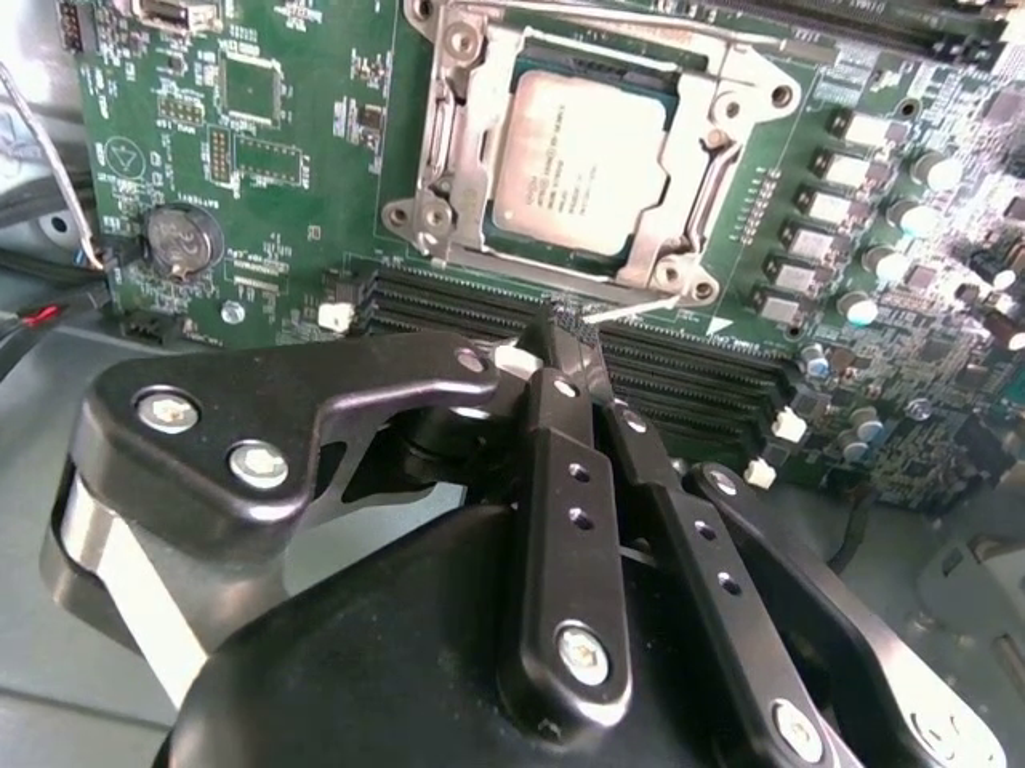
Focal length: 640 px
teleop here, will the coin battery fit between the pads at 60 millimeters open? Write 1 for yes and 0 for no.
1

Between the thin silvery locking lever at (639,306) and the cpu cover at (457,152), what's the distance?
Approximately 70 millimeters.

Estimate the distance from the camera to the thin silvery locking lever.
About 194 millimeters from the camera.

